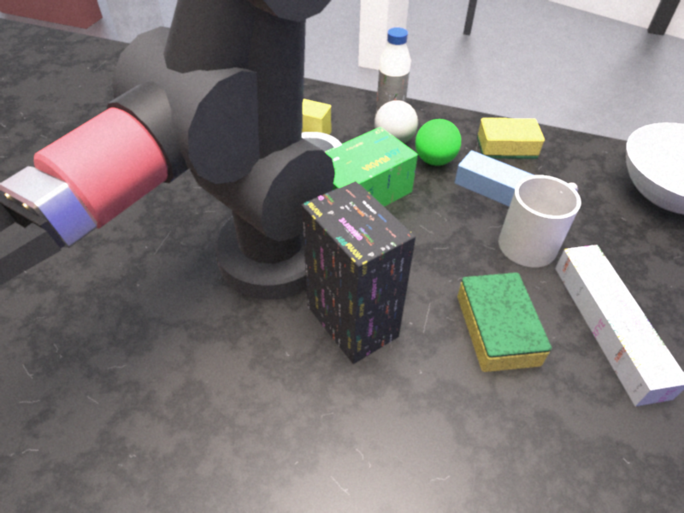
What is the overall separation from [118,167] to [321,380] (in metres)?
0.292

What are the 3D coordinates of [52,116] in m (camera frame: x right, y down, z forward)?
(-0.480, -0.232, 0.876)

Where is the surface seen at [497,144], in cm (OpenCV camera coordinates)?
(23.3, -16.9, 79.4)

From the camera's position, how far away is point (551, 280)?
25.85 inches

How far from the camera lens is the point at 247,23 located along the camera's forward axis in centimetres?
41.9

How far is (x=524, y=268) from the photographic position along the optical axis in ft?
2.192

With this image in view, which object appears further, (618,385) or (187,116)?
(618,385)

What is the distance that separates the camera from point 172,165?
45.0 centimetres

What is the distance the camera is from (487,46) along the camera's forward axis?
3007 millimetres

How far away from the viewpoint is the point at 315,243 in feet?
1.687

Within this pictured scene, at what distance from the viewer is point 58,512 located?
0.472 m

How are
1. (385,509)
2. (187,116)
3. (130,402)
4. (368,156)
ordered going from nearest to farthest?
(187,116)
(385,509)
(130,402)
(368,156)

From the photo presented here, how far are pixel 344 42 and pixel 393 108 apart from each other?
2447 millimetres

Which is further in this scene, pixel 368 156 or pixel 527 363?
pixel 368 156

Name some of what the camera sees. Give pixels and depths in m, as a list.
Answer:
- bottle (393,68): 0.802 m
- box (356,268): 0.457 m

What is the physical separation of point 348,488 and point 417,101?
2.170 feet

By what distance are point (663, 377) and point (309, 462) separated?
0.361 meters

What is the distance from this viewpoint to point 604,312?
22.78 inches
